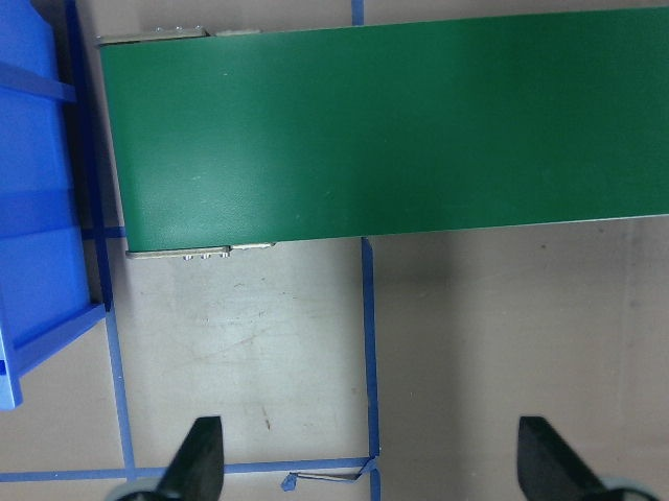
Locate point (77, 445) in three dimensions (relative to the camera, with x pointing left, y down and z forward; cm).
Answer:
(25.1, 18.7, 46.8)

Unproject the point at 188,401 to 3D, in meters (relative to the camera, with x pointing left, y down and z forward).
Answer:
(0.142, 0.142, 0.462)

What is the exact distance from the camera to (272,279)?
0.443 m

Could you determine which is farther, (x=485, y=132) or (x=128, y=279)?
(x=128, y=279)

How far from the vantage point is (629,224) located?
43.8cm

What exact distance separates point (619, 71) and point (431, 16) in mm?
153

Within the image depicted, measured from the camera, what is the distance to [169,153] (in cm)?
35.5

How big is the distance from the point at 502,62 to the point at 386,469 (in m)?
0.379

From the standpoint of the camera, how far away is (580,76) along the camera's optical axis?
13.77 inches

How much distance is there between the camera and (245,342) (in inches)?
17.85

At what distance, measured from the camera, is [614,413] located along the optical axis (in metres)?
0.469

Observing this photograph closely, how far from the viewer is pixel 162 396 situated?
1.514 ft

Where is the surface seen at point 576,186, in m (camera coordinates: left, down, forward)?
(-0.178, -0.049, 0.361)

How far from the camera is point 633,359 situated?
0.460 meters

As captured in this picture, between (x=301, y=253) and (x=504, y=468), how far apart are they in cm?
29.2

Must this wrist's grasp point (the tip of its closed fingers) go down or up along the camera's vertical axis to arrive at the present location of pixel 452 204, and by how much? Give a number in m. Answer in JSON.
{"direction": "up", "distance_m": 0.094}

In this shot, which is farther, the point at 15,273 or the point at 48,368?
the point at 48,368

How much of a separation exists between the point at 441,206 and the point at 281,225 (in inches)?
4.74

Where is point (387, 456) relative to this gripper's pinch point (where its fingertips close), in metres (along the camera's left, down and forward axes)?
(-0.036, 0.142, 0.313)

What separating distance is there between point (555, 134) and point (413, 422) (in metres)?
0.288

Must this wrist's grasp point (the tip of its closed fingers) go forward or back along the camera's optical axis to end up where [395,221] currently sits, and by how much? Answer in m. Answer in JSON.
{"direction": "forward", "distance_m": 0.202}

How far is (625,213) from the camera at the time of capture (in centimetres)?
36.3

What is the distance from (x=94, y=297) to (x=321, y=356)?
0.705 feet

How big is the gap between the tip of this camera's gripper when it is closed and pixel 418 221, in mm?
223
